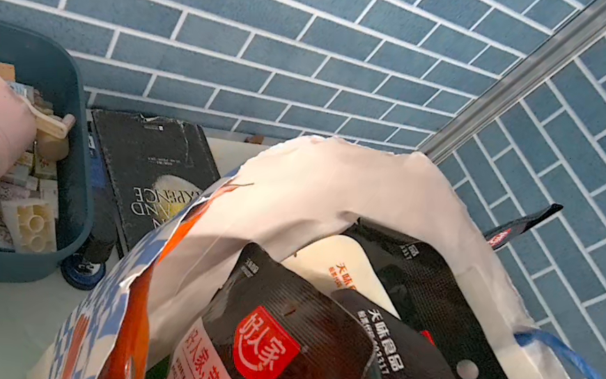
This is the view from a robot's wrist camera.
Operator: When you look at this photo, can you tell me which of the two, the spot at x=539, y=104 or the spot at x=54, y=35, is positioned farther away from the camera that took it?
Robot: The spot at x=539, y=104.
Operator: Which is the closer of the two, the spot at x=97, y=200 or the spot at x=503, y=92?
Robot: The spot at x=97, y=200.
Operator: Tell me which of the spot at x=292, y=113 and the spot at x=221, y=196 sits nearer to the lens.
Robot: The spot at x=221, y=196.
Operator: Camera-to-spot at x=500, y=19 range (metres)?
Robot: 0.725 m.
